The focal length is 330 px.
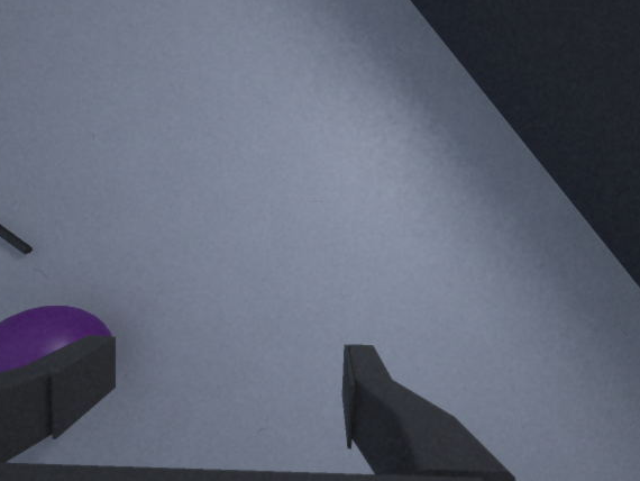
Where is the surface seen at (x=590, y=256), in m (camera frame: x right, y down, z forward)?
(0.272, 0.016, 0.323)

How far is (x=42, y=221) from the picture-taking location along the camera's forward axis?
0.235 meters

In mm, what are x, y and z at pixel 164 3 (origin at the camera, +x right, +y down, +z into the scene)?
(-134, -205, 278)

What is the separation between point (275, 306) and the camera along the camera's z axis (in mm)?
258

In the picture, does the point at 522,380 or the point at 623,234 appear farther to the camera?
the point at 623,234

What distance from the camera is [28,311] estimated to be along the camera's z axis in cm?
18.6

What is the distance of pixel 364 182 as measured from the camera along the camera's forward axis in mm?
288

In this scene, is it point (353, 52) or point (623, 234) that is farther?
point (623, 234)

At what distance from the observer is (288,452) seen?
24.4 cm

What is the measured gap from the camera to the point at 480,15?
371mm

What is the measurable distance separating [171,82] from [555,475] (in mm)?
464

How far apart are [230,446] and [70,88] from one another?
0.970ft

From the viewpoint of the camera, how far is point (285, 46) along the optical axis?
0.964 feet

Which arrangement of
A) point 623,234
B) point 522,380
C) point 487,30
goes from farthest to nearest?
1. point 623,234
2. point 487,30
3. point 522,380

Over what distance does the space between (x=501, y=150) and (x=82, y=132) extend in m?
0.372

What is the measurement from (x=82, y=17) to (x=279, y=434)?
0.363m

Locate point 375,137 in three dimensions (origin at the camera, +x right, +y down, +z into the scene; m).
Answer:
(0.052, -0.095, 0.297)

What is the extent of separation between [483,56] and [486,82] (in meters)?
0.033

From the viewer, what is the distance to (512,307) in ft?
0.977

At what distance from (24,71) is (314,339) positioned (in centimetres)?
30.4

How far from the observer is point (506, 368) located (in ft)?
0.943

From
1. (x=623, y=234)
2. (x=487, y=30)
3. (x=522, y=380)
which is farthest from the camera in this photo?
(x=623, y=234)
